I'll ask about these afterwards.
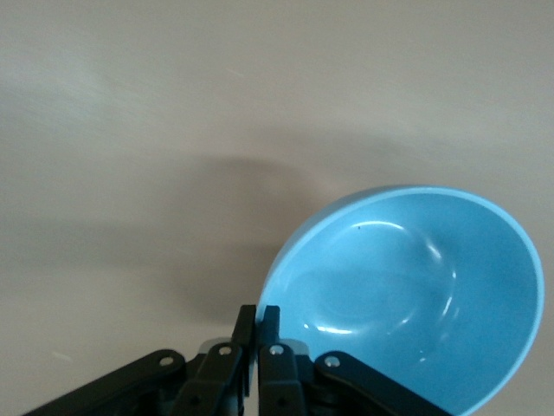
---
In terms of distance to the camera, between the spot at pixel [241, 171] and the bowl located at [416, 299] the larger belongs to the spot at pixel [241, 171].
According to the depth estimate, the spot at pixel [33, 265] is 23.9 centimetres from the camera.
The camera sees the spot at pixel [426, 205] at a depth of 17.2 centimetres.
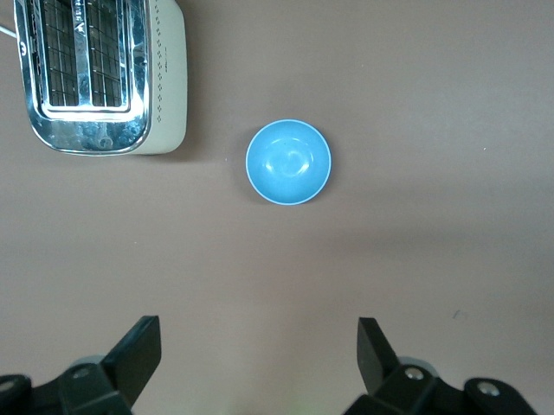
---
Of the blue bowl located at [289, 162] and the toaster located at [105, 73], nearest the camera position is the toaster.
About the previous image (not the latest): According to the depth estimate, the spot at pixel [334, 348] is 19.2 centimetres from the camera.
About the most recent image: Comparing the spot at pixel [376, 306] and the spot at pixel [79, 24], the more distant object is the spot at pixel [376, 306].
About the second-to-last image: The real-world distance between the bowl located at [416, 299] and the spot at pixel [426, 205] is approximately 5.8 centimetres.
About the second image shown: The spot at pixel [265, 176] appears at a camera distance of 56.7 centimetres.
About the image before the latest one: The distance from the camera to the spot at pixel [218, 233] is 25.4 centimetres.
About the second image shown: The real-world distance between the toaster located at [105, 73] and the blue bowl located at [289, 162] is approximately 29.4 centimetres.
